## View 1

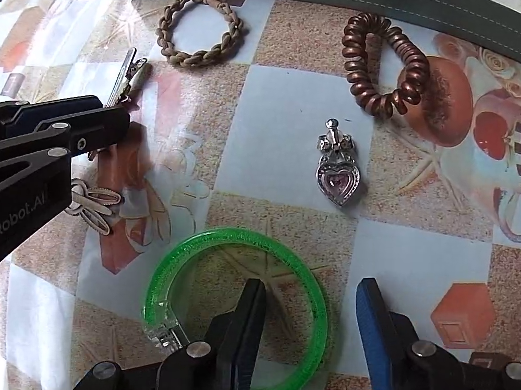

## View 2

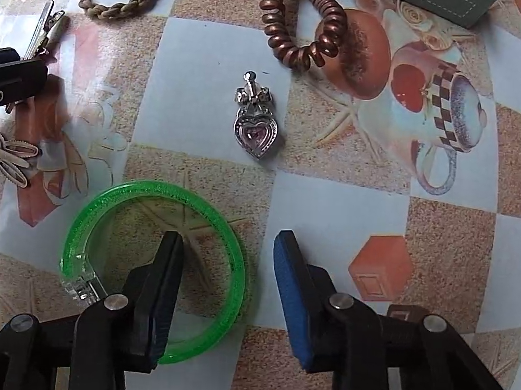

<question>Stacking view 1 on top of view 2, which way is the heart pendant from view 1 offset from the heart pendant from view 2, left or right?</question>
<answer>right</answer>
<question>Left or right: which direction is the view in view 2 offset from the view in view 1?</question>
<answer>right</answer>
